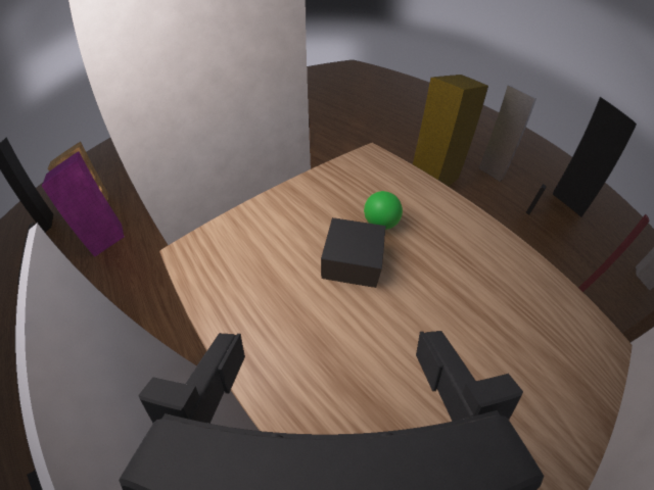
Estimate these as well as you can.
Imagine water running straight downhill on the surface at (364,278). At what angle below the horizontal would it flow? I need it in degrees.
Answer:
90
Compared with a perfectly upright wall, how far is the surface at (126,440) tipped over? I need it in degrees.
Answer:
0
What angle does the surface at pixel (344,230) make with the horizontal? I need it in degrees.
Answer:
0
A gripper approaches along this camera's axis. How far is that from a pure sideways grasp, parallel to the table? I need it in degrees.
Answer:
50
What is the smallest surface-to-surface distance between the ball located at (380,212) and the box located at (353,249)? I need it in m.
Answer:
0.020
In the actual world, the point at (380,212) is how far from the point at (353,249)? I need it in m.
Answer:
0.089
